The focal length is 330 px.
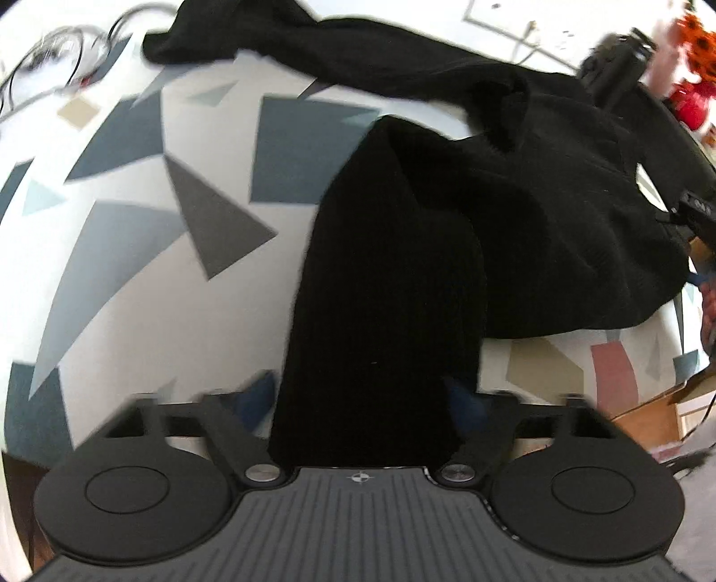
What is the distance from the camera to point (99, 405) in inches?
5.27

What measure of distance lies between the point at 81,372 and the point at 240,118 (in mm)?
230

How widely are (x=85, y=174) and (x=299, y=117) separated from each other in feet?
0.621

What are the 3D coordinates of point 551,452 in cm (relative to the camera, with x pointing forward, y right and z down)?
(6.0, 4.5, 3.6)

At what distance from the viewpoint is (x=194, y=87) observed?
10.07 inches

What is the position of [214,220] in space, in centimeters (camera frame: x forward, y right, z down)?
(19.8, -9.1, -4.8)

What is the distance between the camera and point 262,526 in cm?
4.5

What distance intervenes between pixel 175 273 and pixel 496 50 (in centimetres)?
63.8

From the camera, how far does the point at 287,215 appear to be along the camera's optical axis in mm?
212

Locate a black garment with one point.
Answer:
(515, 215)

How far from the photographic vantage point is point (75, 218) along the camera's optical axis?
171 millimetres

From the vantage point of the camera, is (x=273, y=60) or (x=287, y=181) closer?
(x=287, y=181)

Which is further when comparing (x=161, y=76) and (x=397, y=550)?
(x=161, y=76)

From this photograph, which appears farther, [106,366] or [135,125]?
[135,125]

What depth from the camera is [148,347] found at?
155mm

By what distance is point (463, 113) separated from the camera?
1.063ft

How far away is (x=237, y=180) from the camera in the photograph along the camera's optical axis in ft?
0.708

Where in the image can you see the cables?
[49,49]

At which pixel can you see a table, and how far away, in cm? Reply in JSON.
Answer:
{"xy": [134, 233], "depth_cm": 18.0}

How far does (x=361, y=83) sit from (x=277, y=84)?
0.287 ft
